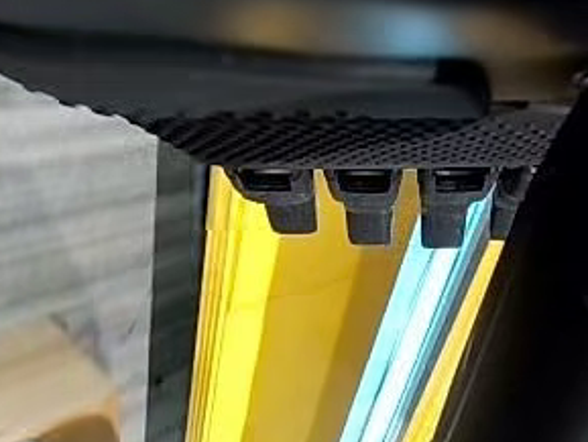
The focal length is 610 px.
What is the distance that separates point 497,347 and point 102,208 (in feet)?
3.026

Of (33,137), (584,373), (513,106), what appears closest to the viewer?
(584,373)

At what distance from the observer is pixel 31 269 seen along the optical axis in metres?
0.915

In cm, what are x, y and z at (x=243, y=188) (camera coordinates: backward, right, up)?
(-12.8, -0.9, 0.6)

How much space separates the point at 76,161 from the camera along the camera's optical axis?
881mm

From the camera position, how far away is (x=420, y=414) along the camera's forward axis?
0.690 m

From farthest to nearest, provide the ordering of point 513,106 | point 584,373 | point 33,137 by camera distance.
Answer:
point 33,137 > point 513,106 > point 584,373

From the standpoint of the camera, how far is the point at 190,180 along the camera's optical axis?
3.316ft

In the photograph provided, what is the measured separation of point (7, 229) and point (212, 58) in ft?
2.864

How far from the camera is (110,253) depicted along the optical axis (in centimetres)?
98.4

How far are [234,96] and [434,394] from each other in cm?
64.9

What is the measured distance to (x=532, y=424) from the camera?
58 millimetres

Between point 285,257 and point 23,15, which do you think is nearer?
point 23,15

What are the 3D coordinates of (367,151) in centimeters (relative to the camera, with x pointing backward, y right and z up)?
(-9.5, 1.1, 1.0)

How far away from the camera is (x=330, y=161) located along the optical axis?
0.100m

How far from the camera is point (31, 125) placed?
0.819m

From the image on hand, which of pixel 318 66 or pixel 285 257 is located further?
pixel 285 257

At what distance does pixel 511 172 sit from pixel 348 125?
0.066 metres

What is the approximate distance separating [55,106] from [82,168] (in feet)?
0.302

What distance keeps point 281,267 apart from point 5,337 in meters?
0.356

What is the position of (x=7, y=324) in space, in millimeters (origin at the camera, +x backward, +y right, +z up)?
(-910, -376, -144)

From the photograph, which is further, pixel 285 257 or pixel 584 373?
pixel 285 257

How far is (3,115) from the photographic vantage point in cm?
79.4
